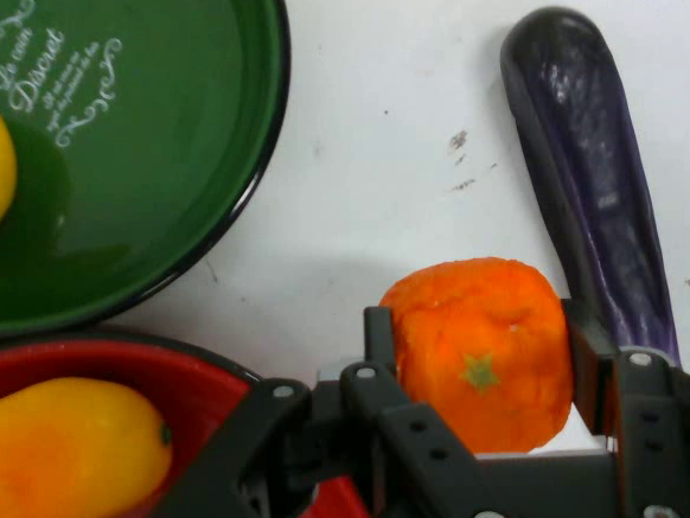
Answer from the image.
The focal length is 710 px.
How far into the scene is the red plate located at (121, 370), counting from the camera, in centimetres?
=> 27.4 centimetres.
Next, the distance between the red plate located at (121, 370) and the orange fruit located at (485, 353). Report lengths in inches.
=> 6.1 inches.
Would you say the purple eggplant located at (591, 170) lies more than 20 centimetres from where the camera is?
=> Yes.
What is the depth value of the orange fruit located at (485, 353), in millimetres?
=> 174 millimetres.
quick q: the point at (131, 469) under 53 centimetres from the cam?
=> Yes.
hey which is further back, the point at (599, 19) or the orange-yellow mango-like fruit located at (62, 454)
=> The point at (599, 19).
